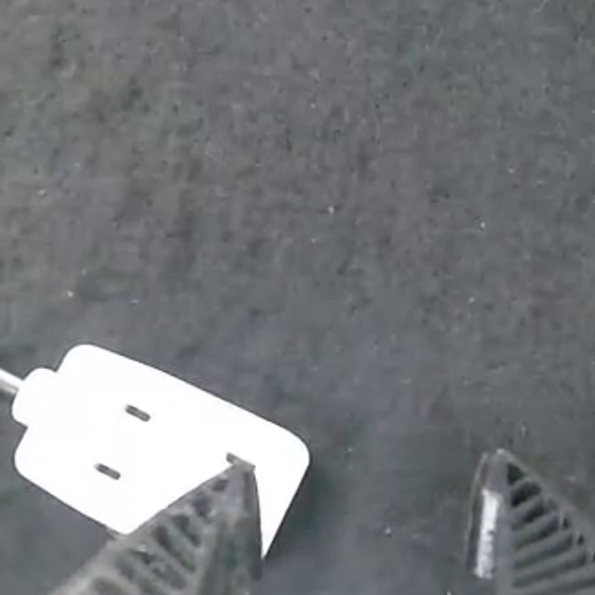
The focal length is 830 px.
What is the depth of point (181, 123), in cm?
18.0
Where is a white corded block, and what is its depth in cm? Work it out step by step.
Location: (121, 437)
Endpoints: (115, 531), (184, 382)
Apparent size = sqrt((184 - 115)^2 + (531 - 382)^2) = 164 px
True size ≈ 2.9 cm
Depth = focal length * true size / apparent size = 830 * 2.9 / 164 = 14.7 cm
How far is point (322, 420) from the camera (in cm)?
16.7
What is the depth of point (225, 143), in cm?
17.8
